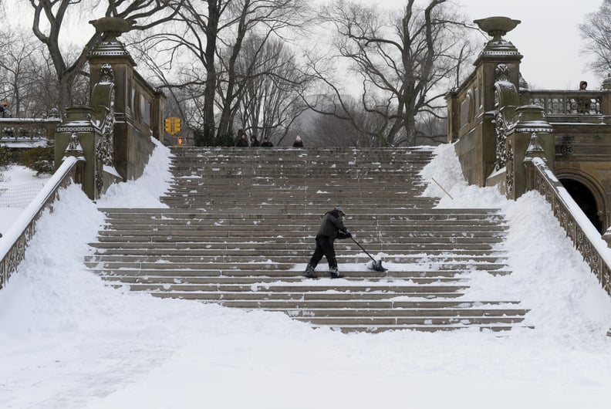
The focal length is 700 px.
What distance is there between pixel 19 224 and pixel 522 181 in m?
10.5

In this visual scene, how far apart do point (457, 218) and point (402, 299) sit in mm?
3911

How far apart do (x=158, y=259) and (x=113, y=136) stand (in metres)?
6.13

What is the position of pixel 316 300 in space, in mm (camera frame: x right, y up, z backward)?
(191, -1641, -11953)

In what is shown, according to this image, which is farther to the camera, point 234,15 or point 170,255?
point 234,15

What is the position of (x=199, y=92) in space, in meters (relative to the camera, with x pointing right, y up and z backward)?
(-5.98, 6.28, -39.41)

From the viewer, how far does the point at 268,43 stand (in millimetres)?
48156

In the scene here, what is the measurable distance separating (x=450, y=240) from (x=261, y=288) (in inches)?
167

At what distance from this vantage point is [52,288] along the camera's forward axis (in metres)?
11.8

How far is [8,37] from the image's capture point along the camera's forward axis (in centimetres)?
4862

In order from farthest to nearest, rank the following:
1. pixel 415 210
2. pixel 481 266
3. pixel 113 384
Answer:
1. pixel 415 210
2. pixel 481 266
3. pixel 113 384

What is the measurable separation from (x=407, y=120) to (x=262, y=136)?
14.8m

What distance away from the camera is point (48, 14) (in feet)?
101

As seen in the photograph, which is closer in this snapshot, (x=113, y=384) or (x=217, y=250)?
(x=113, y=384)

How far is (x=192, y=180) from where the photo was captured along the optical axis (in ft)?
67.5

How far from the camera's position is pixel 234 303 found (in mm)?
11836

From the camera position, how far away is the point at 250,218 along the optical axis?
15.0m

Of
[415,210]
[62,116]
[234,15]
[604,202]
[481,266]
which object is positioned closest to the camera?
[481,266]

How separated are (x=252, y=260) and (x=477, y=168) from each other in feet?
26.3

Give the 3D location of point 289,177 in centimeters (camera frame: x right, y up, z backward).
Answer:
(-48, 83, -2117)

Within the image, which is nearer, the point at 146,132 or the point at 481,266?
the point at 481,266

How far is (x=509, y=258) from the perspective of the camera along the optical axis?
1338 centimetres

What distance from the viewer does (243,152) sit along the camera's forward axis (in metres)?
22.7
